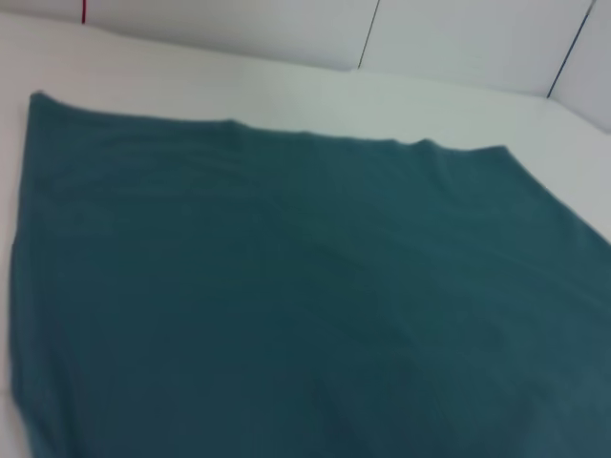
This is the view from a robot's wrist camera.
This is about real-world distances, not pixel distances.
Distance of the spot at pixel (372, 212) relative to the spot at pixel (329, 64)?
43.9 cm
Distance of the spot at pixel (176, 177) relative to the spot at pixel (368, 154)?
22.2 cm
Distance of the spot at pixel (171, 20) relative to the spot at pixel (143, 229)?
46.8 cm
Which sits further from the lens, the spot at pixel (501, 379) or the spot at pixel (372, 212)?
the spot at pixel (372, 212)
